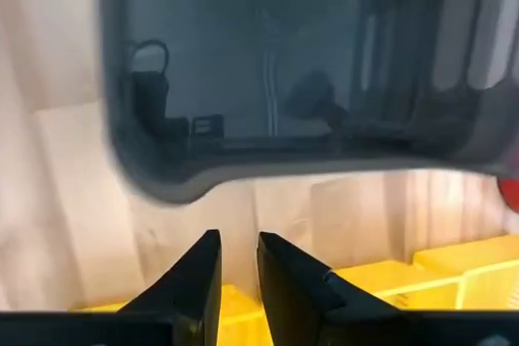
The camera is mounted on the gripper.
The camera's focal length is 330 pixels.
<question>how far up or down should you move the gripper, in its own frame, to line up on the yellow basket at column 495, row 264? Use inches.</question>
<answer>down: 4in</answer>
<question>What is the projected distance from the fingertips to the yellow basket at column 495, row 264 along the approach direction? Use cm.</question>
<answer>about 13cm</answer>
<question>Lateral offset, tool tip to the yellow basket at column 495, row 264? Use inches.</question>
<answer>right: 9in</answer>
